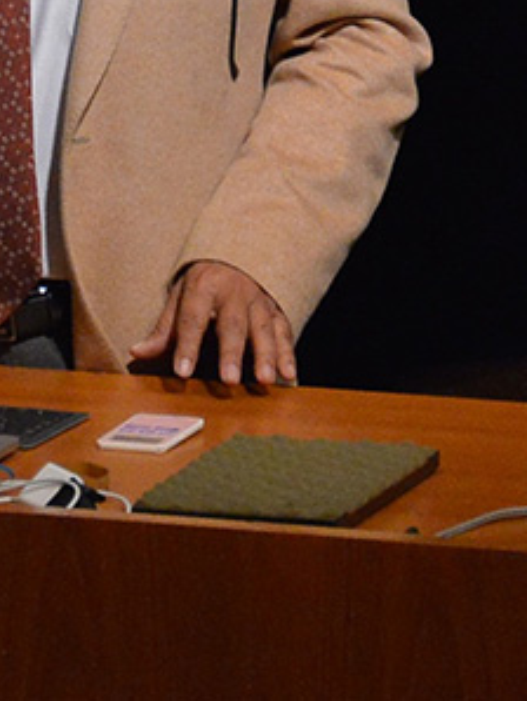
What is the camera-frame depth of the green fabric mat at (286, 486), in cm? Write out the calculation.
Edges: (135, 511), (438, 454)
Real span across the view ≈ 19.0 cm
Span in pixels = √((438 − 135)² + (511 − 454)²) = 308 px
Focal length ≈ 12580 px
Depth = focal length × real span / span in pixels = 12580 × 19.0 / 308 = 776.0 cm
